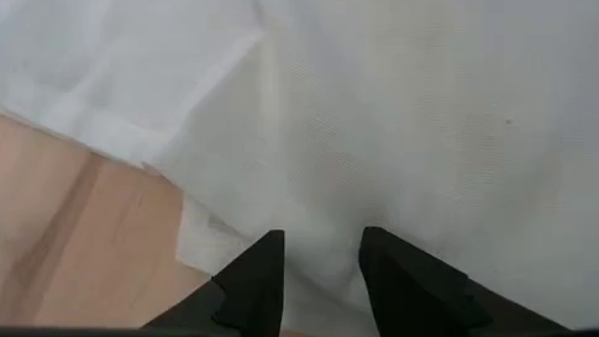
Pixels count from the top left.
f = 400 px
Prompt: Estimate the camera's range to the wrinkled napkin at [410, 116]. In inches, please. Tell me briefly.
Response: The estimated depth of the wrinkled napkin at [410, 116] from the camera is 4.6 in.

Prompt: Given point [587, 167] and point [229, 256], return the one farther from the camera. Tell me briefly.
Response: Measured from the camera, the farther of point [587, 167] and point [229, 256] is point [229, 256].

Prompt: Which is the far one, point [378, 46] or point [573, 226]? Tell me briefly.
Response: Comparing point [573, 226] and point [378, 46], the more distant object is point [378, 46].

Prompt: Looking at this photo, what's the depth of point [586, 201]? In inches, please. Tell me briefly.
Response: Looking through the camera, point [586, 201] is about 4.0 in away.

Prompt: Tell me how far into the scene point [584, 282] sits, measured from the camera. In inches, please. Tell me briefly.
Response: The z-distance from the camera to point [584, 282] is 3.8 in.

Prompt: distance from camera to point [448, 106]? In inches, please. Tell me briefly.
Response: The z-distance from the camera to point [448, 106] is 4.5 in.

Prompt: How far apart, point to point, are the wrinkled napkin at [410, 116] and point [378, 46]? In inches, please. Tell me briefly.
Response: As the crow flies, the wrinkled napkin at [410, 116] to point [378, 46] is 1.0 in.

